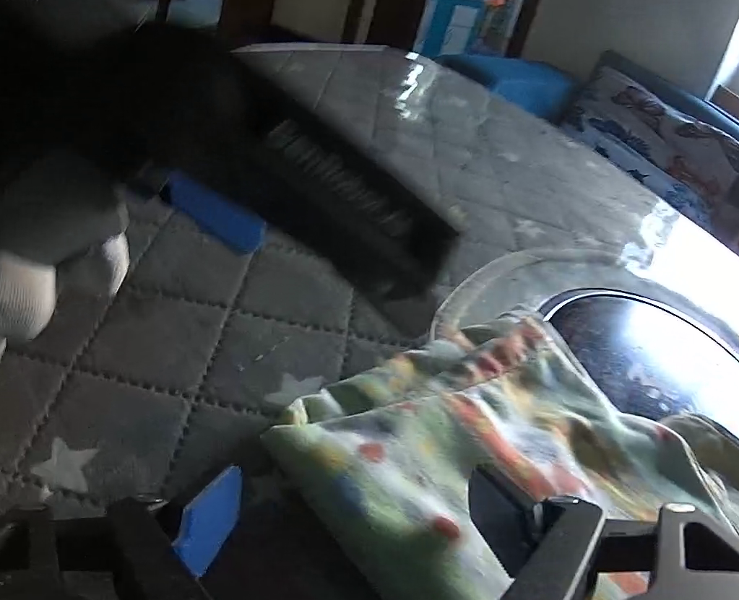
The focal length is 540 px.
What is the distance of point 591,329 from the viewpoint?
0.310 meters

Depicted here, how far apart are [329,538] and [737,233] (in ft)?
5.994

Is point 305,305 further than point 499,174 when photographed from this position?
No

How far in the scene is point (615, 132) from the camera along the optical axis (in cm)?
162.4

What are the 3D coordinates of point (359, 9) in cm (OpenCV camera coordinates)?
(-4.4, -154.9, 256.0)

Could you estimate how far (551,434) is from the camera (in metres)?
0.206

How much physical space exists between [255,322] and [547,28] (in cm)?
219.8

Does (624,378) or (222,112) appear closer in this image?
(222,112)

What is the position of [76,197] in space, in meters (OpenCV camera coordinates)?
(-0.067, -0.025, 0.109)

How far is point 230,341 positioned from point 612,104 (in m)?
1.829

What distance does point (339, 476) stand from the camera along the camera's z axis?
0.529 feet

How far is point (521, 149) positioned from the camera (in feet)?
1.712

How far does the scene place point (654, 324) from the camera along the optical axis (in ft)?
1.103

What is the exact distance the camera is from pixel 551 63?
1.969 m

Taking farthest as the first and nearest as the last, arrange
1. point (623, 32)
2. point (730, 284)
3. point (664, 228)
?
point (623, 32) → point (664, 228) → point (730, 284)

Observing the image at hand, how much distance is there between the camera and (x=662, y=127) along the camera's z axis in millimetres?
1549

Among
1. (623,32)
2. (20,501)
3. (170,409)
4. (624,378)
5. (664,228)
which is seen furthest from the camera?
(623,32)

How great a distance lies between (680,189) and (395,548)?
5.733 feet

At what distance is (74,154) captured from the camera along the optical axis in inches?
4.05

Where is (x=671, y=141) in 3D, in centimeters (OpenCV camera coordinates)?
(100.7, -54.6, 153.9)

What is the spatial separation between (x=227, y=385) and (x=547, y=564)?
0.163 meters

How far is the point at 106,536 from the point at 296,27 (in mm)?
3275
